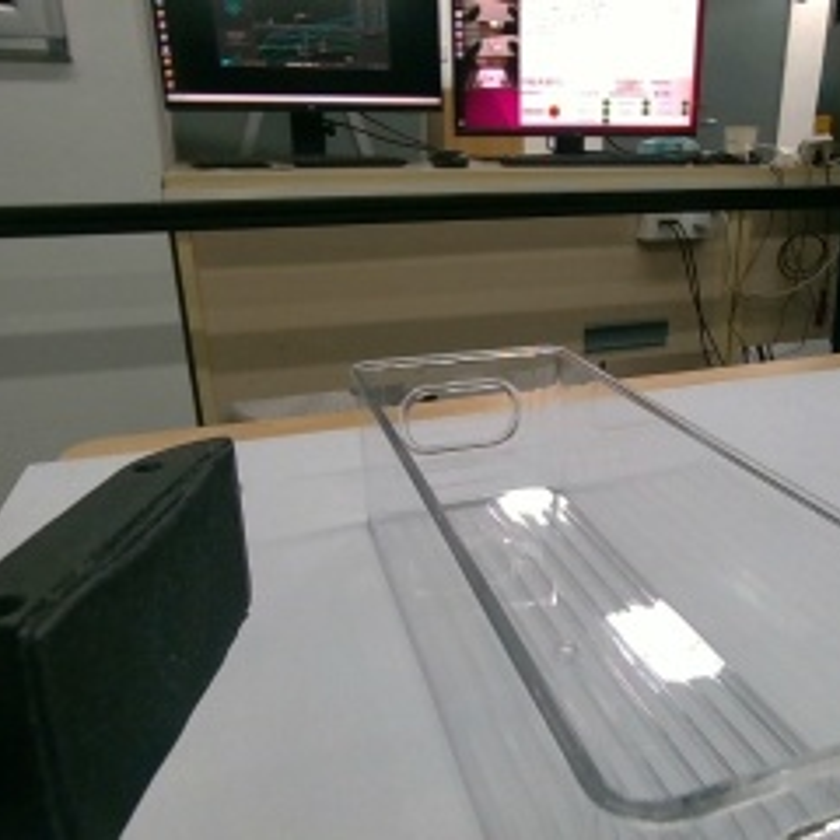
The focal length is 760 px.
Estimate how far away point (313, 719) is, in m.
0.236
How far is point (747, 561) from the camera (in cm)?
23.3
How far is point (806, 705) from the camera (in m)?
0.217
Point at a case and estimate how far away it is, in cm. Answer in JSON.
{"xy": [680, 638], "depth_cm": 26.8}
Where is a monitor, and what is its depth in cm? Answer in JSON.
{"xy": [572, 68], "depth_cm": 179.4}
